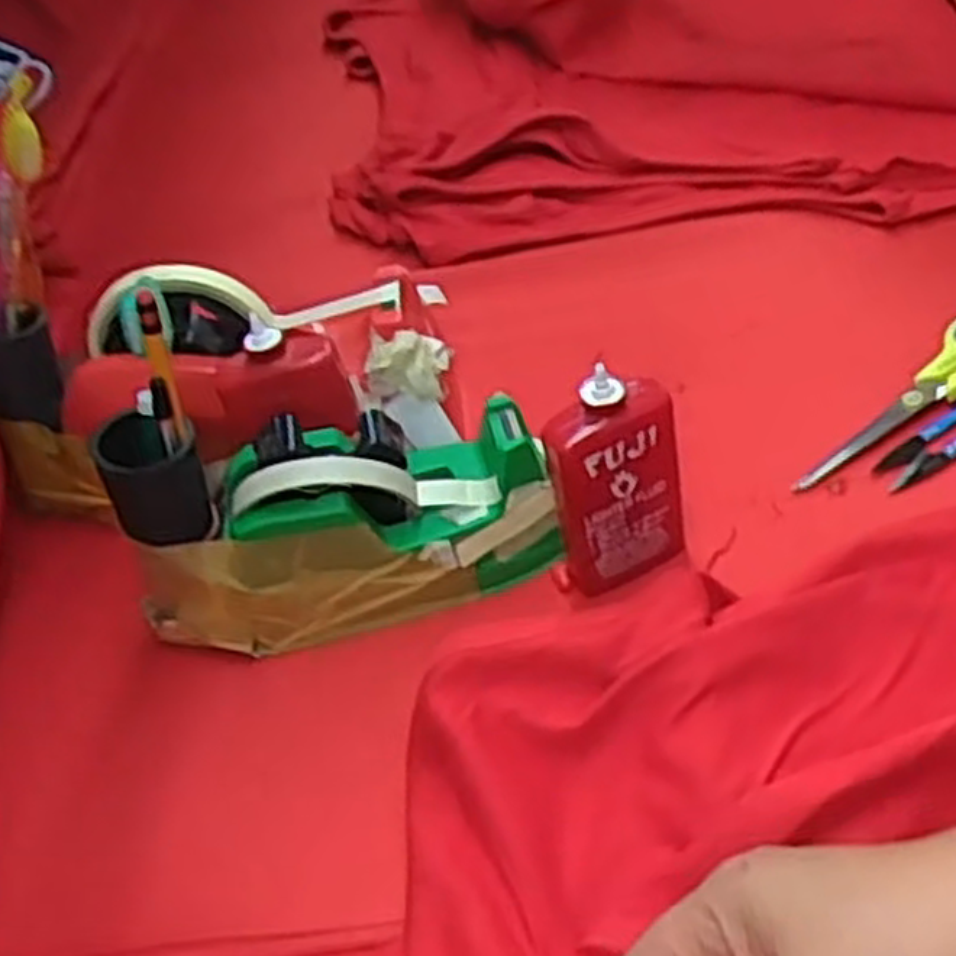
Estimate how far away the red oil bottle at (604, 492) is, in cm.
51.4
